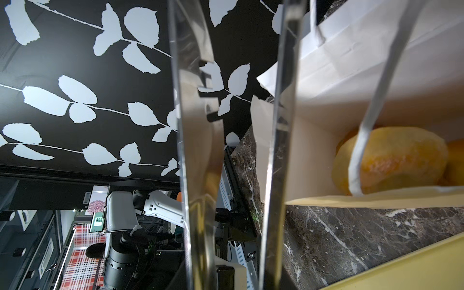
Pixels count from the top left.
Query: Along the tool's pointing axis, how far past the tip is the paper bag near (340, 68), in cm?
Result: The paper bag near (340, 68): 10.2 cm.
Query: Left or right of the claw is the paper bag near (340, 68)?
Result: Easy: right.
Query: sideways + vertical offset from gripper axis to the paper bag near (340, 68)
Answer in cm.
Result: Go 10.0 cm to the right and 8.4 cm up.
